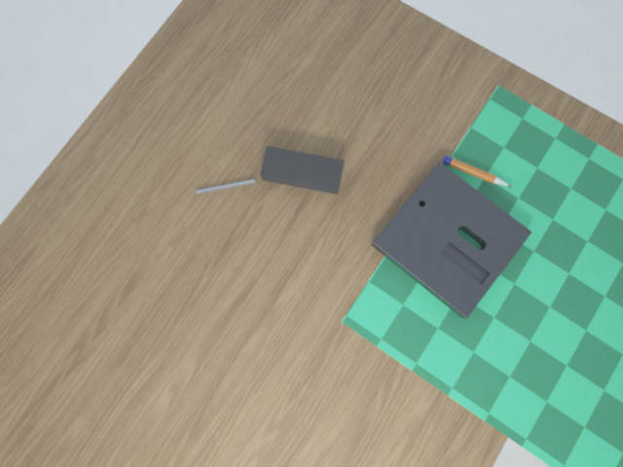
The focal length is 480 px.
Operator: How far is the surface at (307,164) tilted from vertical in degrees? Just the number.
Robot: 90
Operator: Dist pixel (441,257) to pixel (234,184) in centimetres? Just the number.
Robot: 25
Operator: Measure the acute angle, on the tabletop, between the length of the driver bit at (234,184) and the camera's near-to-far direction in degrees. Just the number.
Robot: 77
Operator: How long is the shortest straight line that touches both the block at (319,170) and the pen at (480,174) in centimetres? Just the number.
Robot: 12
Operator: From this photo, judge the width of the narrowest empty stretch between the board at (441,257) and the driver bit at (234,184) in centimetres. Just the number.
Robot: 15
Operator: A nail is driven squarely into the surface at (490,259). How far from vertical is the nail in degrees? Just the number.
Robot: 0
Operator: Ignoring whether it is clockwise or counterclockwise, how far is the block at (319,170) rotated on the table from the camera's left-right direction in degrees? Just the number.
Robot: 11
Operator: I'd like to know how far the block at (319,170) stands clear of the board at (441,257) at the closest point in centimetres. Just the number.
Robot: 7
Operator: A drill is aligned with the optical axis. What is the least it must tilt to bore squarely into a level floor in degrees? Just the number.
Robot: 12
